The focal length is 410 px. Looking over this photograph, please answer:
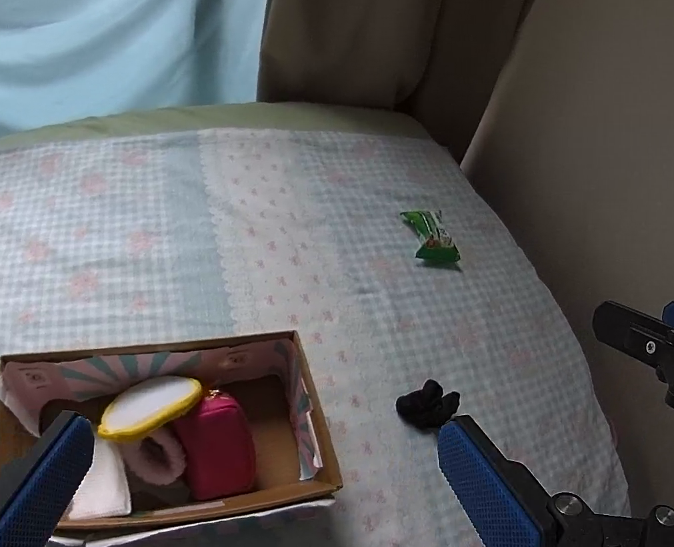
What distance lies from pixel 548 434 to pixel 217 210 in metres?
0.61

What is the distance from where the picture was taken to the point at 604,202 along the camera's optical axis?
0.69m

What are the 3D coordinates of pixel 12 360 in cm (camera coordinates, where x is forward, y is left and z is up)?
(30.9, 32.1, -8.4)

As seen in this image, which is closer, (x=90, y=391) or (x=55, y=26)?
(x=90, y=391)

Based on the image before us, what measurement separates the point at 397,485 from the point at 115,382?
1.122 feet

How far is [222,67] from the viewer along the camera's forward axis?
96.1 centimetres

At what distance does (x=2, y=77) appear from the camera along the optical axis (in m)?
0.69

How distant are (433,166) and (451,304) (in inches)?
13.56

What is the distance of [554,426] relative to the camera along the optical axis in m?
0.52

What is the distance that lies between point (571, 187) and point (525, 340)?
390mm

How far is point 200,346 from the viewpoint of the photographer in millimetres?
384

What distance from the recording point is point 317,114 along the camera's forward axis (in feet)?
2.85

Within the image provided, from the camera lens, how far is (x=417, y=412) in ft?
1.55

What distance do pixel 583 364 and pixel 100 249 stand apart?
0.79 meters

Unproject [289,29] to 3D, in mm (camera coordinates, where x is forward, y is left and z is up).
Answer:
(757, 81, 518)

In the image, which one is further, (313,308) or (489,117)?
(489,117)

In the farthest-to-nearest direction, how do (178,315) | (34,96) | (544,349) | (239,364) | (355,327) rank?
(34,96) > (544,349) > (355,327) > (178,315) > (239,364)

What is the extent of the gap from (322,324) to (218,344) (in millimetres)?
182

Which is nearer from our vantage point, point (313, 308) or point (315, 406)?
point (315, 406)

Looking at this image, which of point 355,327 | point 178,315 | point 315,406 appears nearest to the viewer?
point 315,406

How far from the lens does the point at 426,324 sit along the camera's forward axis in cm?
58.2

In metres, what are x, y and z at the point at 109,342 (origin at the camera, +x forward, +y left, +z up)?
(0.448, 0.280, -0.085)

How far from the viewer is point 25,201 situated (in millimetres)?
544
